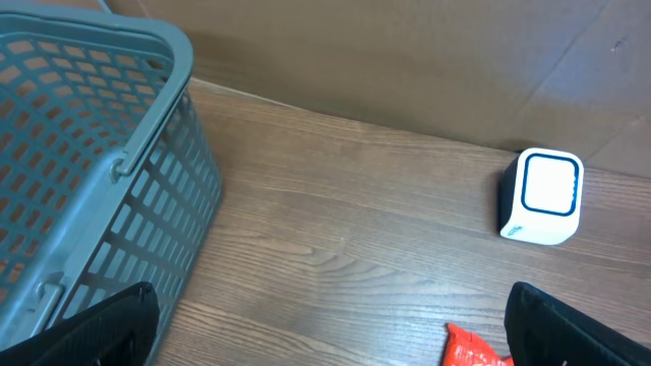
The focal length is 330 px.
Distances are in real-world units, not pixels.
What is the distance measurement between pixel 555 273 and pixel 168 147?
557 millimetres

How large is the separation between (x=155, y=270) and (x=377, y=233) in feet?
1.039

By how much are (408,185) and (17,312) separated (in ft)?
2.045

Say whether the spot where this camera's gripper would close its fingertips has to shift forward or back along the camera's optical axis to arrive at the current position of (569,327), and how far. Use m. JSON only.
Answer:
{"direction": "back", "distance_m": 0.029}

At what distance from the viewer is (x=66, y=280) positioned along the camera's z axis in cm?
23.9

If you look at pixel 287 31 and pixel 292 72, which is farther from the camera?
pixel 292 72

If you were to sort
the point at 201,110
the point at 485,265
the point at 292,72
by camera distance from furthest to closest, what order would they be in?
1. the point at 201,110
2. the point at 292,72
3. the point at 485,265

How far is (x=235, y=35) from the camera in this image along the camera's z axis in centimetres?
55.3

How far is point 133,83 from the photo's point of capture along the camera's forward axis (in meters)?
0.429

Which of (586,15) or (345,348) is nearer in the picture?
(586,15)

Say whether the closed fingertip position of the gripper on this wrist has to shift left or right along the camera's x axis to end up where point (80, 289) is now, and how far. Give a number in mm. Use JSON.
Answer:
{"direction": "left", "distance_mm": 202}

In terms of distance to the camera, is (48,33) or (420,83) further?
(420,83)

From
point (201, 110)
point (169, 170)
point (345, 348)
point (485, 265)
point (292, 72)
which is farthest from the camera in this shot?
point (201, 110)

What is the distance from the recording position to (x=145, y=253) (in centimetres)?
35.3

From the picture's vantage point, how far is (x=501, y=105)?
19.98 inches

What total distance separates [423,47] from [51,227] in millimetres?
631

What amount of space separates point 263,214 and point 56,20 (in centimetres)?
35.3

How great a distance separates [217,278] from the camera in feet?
1.642

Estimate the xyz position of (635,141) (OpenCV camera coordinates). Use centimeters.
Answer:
(46.2, -6.3, 49.1)

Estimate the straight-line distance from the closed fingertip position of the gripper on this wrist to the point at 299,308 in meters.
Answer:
0.413

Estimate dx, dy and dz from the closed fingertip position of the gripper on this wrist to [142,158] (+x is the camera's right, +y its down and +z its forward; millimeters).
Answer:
(-160, -56, 191)

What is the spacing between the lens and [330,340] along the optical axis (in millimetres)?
459

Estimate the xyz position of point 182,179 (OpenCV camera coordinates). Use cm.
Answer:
(-17.3, -0.5, 39.3)

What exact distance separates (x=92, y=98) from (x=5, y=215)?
0.195 meters

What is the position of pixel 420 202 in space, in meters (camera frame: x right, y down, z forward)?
(0.154, 0.031, 0.547)

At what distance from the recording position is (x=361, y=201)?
0.551 m

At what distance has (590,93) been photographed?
0.442m
